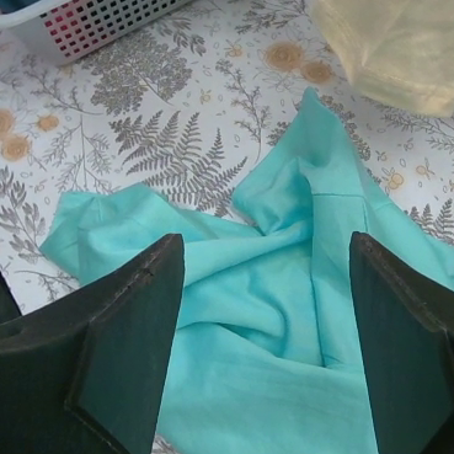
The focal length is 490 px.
In relation to the teal garment located at 266,386, is the basket located at 78,20 right or left in the image?

left

Consider the flowered table cloth located at 176,108. Is the basket located at 78,20 to its right or its left in the image?

left

For the teal garment located at 266,386 to reach the basket located at 78,20, which depth direction relative to the camera is needed: farther or closer?

farther

would the teal garment located at 266,386 travel farther from the camera or closer to it on its way to the flowered table cloth located at 176,108?

farther

